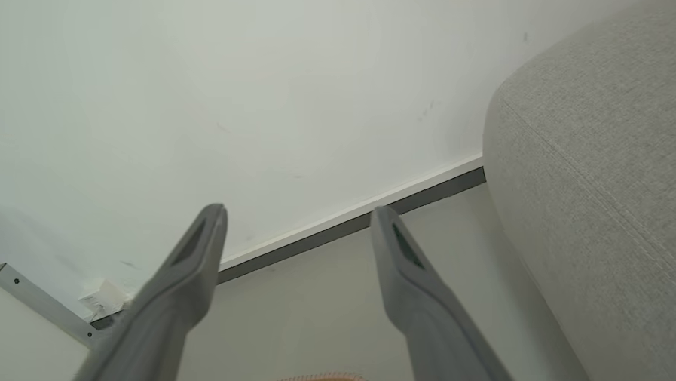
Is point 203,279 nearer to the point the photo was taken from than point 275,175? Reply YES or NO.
YES

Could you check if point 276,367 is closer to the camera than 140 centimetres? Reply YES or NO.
YES

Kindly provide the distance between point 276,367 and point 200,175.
42.8 centimetres

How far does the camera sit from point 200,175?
78.8 centimetres

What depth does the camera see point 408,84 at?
68.8 centimetres

